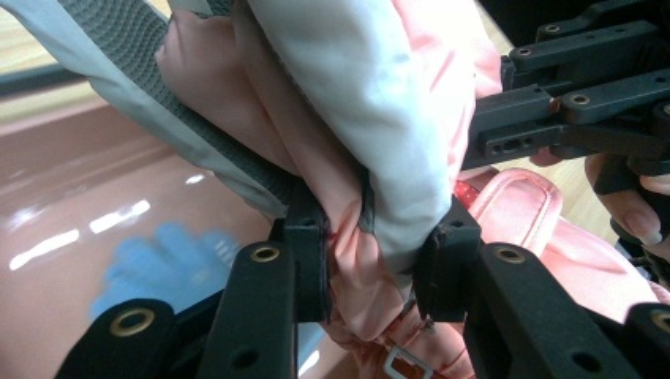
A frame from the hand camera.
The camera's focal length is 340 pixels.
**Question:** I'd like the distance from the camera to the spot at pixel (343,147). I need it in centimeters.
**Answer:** The camera is 7.6 centimeters from the spot at pixel (343,147).

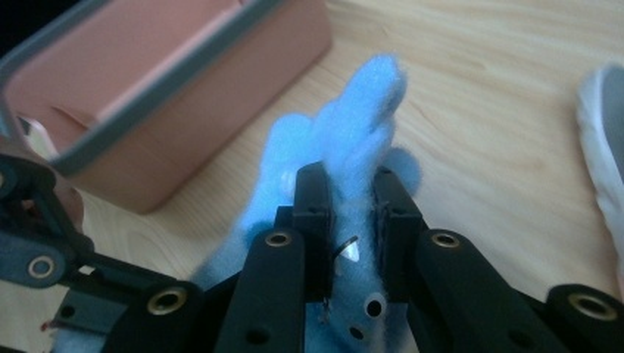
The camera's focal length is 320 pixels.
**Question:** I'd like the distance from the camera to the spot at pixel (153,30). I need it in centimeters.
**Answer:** The camera is 35.1 centimeters from the spot at pixel (153,30).

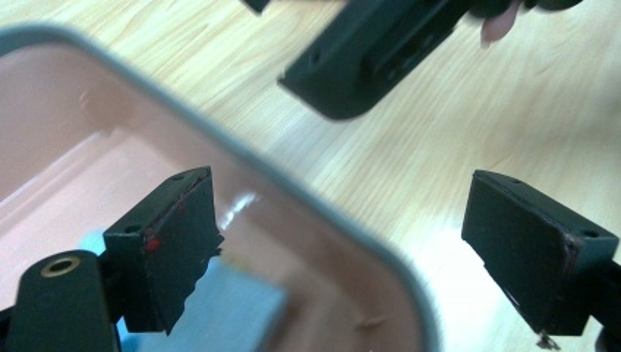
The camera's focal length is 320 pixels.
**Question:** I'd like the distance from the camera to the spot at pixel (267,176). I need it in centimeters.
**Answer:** The camera is 14.3 centimeters from the spot at pixel (267,176).

